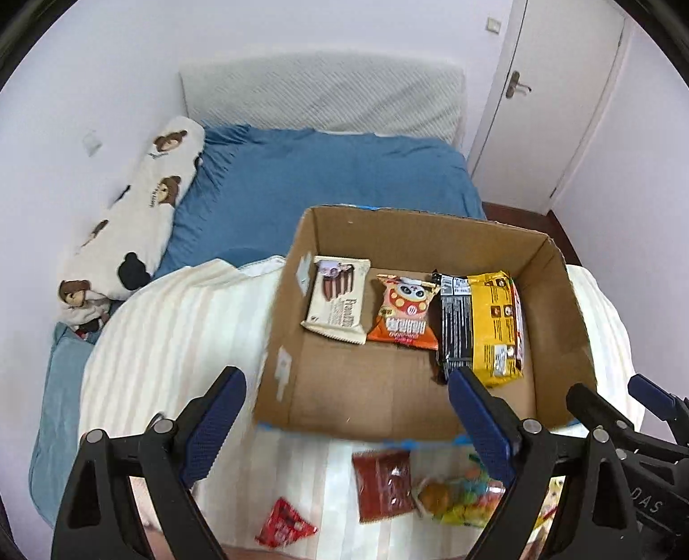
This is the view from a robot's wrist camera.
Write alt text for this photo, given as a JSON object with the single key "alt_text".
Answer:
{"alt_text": "Gripper jaws in front of an open cardboard box of snack packets in a bedroom"}
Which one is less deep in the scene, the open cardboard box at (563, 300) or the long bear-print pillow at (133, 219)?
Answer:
The open cardboard box.
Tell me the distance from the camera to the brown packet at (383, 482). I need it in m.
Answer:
0.24 m.
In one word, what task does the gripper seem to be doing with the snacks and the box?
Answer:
Packing
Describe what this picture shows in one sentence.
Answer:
Dark gripper jaws reach toward an open cardboard box holding a few packaged snacks, with more packets lying in front of it on a striped cover and a bed behind.
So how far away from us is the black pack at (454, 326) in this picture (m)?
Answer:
0.31 m.
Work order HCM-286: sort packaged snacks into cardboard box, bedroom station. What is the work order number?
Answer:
HCM-286
